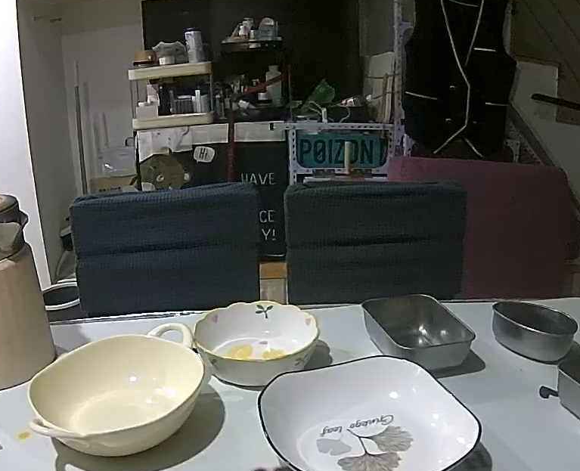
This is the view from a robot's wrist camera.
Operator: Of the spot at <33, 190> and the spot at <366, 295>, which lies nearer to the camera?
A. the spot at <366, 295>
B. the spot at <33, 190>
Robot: A
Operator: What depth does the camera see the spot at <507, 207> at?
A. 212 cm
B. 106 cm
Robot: A
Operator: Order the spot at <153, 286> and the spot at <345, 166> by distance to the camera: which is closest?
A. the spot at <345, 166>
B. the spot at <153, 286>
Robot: B
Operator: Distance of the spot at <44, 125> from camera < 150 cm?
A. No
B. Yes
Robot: A
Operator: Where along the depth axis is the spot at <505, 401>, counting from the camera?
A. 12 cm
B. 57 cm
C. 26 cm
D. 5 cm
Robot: B
